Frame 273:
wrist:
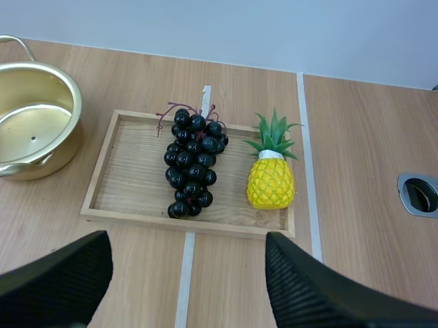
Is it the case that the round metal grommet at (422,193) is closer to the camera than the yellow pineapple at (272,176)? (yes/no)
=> no
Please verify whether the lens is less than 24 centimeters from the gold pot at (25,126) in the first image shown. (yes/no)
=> no
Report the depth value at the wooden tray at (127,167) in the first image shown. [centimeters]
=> 37.9 centimeters from the camera.
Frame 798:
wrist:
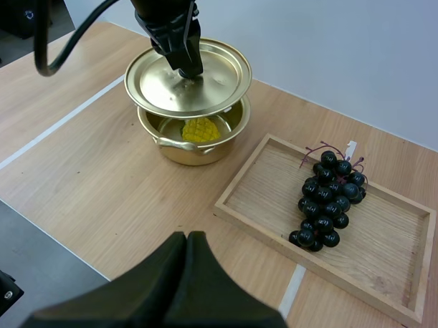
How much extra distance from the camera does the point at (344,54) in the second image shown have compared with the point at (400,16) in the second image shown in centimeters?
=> The point at (344,54) in the second image shown is 7.2 centimeters farther back.
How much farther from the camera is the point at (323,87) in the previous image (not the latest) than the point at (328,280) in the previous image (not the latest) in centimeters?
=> The gap is 42.6 centimeters.
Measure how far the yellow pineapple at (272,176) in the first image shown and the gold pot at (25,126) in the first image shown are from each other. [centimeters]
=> Roughly 35.4 centimeters in a straight line.
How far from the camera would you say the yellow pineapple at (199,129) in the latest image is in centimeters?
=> It's about 40.3 centimeters away.
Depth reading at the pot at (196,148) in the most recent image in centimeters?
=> 35.4 centimeters or so.
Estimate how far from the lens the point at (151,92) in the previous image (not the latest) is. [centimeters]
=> Approximately 45.5 centimeters.
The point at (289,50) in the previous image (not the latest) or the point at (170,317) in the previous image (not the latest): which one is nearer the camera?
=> The point at (170,317) in the previous image (not the latest) is the nearer one.
